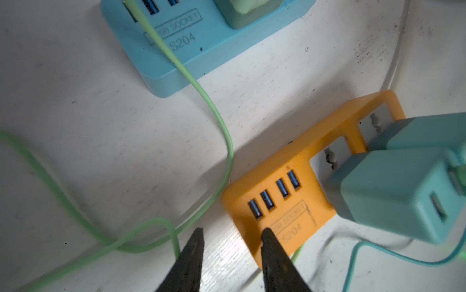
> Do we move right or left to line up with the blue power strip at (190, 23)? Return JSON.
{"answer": "left"}
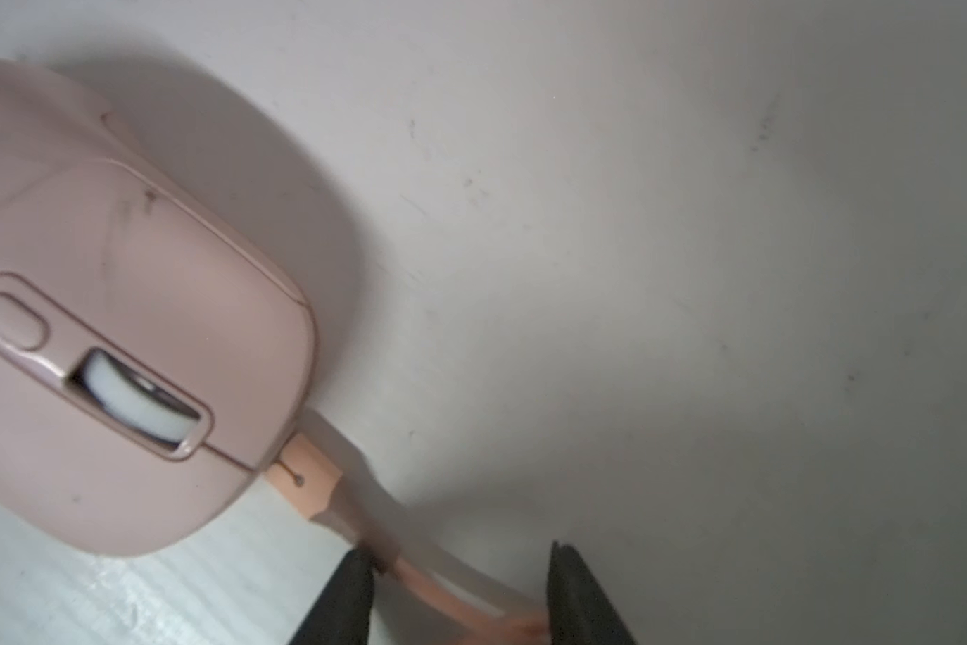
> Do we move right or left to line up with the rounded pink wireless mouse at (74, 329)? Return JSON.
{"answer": "left"}
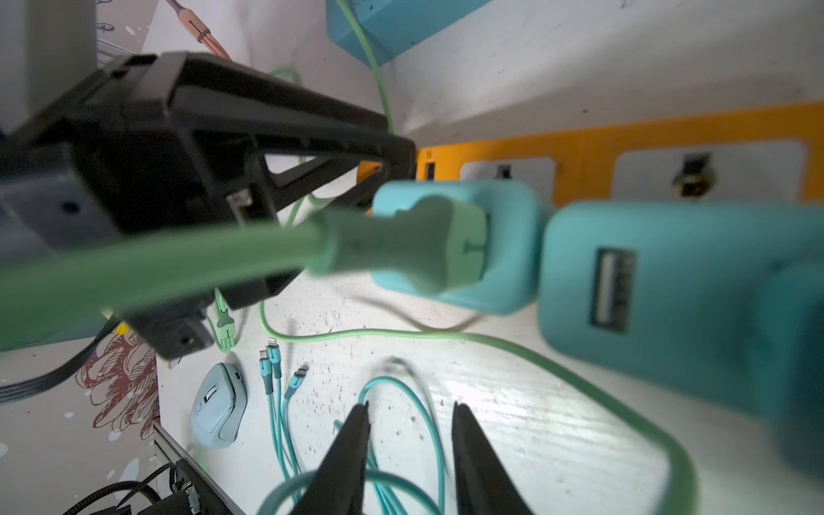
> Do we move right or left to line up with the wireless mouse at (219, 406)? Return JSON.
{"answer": "left"}
